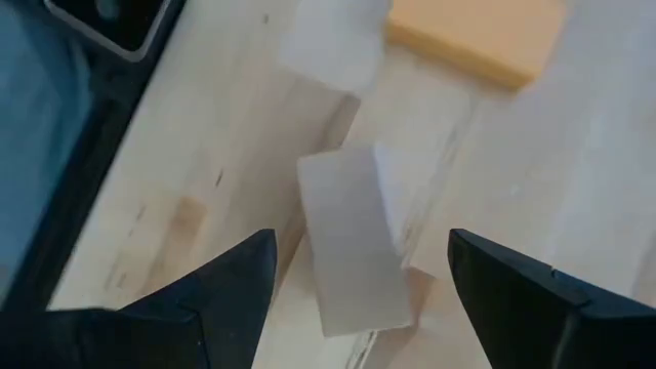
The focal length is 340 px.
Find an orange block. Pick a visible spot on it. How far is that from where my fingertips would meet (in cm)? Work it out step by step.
Where the fingertips would meet: pixel (367, 242), depth: about 10.9 cm
Orange block: pixel (493, 36), depth: about 12.4 cm
Ahead = object depth - fingertip depth = 12.4 - 10.9 = 1.5 cm
Right of the fingertips: about 4.9 cm
Down from the fingertips: about -7.4 cm
Total distance = sqrt(ahead^2 + right^2 + down^2) = sqrt(1.5^2 + 4.9^2 + (-7.4)^2) = 9.0 cm
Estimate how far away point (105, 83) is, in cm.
15.3
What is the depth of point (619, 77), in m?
0.131
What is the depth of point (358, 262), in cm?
10.7
